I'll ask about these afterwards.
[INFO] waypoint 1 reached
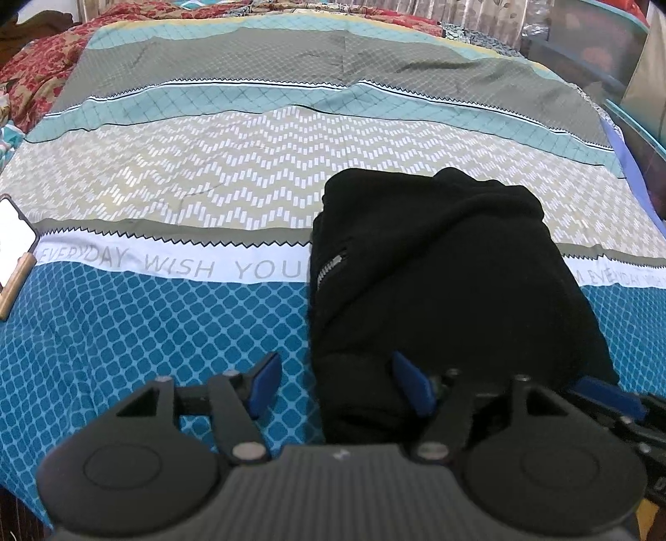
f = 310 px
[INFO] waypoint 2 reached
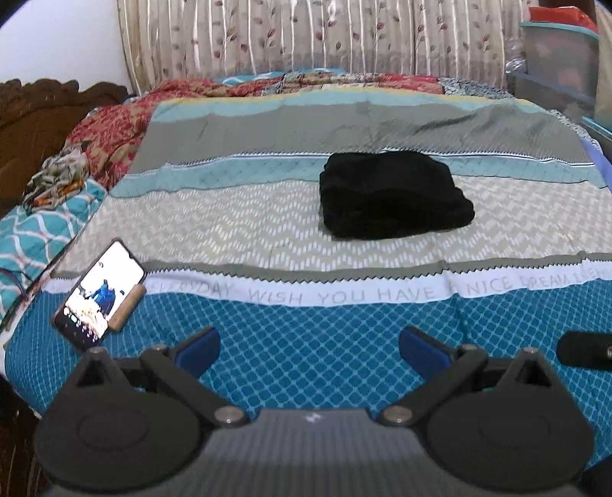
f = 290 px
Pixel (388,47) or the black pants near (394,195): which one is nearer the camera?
black pants near (394,195)
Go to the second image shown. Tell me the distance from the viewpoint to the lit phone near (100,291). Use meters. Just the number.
0.304
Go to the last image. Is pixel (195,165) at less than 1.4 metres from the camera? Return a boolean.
True
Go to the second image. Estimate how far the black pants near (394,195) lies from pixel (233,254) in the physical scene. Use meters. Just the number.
0.241
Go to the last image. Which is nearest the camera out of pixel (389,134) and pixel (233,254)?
pixel (233,254)
